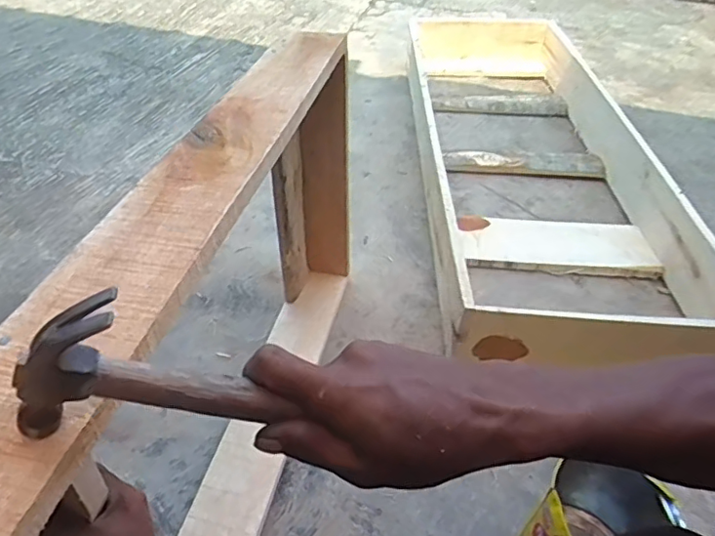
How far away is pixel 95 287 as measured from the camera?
387mm

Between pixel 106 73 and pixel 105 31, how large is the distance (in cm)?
37.8

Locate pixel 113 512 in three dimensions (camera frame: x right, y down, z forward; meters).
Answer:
(-0.165, 0.164, 0.377)

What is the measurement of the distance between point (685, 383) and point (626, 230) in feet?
3.263

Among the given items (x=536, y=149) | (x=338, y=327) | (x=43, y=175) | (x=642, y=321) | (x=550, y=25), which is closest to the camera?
(x=642, y=321)

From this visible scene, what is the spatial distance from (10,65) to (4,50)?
132 millimetres

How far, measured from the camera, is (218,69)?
179.9 centimetres

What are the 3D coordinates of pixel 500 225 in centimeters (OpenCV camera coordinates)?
(30.5, -9.3, 121.7)

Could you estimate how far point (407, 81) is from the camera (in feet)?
6.002

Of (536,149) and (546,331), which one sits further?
(536,149)

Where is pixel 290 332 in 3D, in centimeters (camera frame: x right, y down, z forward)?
(-12.0, 11.3, 98.7)

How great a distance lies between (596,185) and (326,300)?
0.764m

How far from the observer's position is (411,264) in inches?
46.68

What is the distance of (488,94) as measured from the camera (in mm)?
1732

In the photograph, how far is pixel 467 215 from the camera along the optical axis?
1.270 metres

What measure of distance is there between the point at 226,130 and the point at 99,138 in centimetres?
105.3

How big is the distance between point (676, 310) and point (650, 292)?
6.2cm

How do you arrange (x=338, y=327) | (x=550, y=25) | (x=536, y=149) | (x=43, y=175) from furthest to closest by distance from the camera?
(x=550, y=25)
(x=536, y=149)
(x=43, y=175)
(x=338, y=327)

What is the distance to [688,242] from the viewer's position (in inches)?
42.13

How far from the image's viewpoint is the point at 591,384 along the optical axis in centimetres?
32.8

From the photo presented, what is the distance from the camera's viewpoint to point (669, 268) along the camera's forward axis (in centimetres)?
111.8

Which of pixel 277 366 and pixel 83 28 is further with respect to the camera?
pixel 83 28

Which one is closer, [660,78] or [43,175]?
[43,175]
